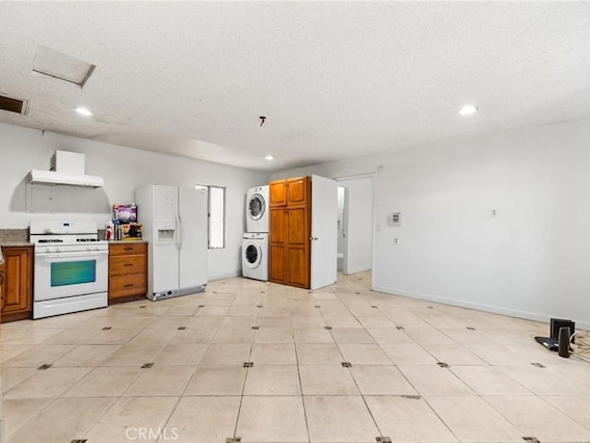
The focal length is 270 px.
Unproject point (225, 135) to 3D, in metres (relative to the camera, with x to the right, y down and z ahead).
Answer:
(-1.04, -1.28, 4.03)

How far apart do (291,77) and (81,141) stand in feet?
12.7

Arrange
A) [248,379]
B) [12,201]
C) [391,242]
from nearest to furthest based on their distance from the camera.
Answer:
[248,379], [12,201], [391,242]

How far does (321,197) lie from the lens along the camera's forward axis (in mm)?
5449

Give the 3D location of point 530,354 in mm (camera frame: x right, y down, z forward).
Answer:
(2307, 1303, 2795)

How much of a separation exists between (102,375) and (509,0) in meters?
3.85

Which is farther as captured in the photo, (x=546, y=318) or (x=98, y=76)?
(x=546, y=318)

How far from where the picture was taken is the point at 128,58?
2.15m

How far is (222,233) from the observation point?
629cm

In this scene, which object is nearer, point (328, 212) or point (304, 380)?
point (304, 380)

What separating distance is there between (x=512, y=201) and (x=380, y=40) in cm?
332

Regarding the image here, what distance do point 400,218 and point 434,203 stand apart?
24.1 inches

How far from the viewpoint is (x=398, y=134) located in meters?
4.12

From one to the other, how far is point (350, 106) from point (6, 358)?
4.21 metres

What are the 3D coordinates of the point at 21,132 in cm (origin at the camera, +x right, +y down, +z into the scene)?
(-392, -127, 372)

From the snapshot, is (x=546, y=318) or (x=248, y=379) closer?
(x=248, y=379)

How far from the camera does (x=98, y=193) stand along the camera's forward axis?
4.43 metres

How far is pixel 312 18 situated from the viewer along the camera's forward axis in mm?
1747

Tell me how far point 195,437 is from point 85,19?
2.70 m

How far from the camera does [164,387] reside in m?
2.04

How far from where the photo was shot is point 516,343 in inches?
119

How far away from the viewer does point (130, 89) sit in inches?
105

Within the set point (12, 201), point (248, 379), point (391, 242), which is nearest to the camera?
point (248, 379)
